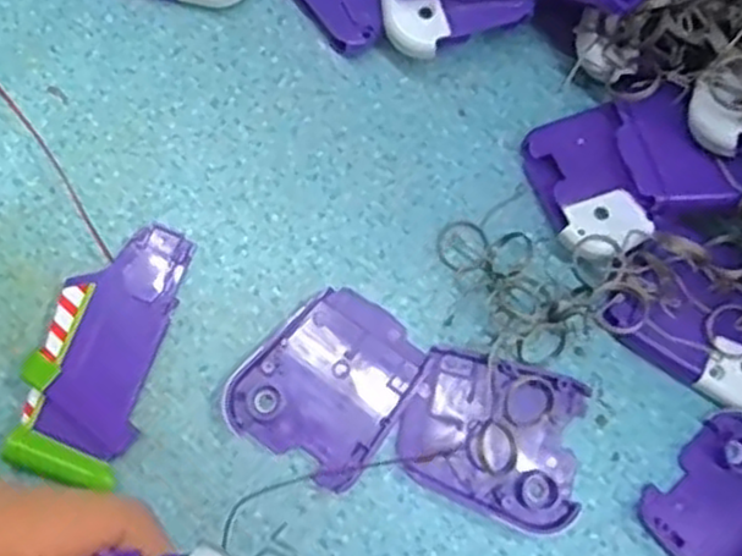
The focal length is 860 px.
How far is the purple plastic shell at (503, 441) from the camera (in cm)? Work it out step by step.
Edge pixels: (397, 422), (575, 472)
Actual size ≈ 6.3 cm
Apparent size = √((575 - 397)² + (472 - 422)²) = 185 px
Depth = focal length · actual size / apparent size = 860 · 6.3 / 185 = 29.3 cm
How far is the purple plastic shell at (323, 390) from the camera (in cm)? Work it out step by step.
Edge pixels: (367, 300), (271, 452)
Actual size ≈ 6.2 cm
Apparent size = √((367 - 271)² + (452 - 300)²) = 180 px
Depth = focal length · actual size / apparent size = 860 · 6.2 / 180 = 29.6 cm
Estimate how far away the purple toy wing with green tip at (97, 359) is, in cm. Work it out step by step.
Edge pixels: (150, 226), (70, 486)
Actual size ≈ 9.3 cm
Apparent size = √((150 - 70)² + (486 - 226)²) = 272 px
Depth = focal length · actual size / apparent size = 860 · 9.3 / 272 = 29.4 cm
